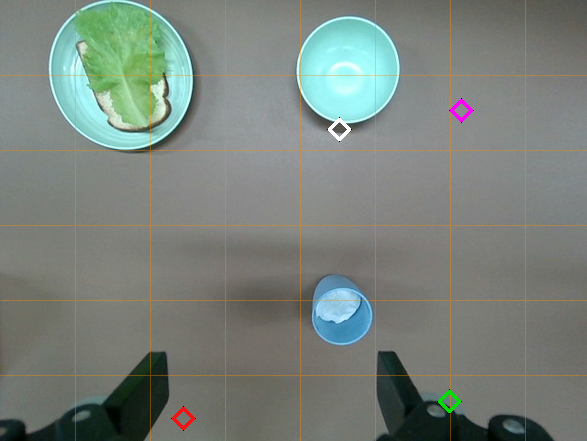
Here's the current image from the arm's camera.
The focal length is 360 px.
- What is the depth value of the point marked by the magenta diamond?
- Approximately 51.9 cm.
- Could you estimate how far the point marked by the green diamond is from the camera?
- Approximately 59.2 cm.
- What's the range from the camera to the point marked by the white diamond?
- Approximately 52.3 cm.
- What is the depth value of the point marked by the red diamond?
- Approximately 59.7 cm.
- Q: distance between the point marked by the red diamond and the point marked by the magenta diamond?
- Approximately 66.3 cm.
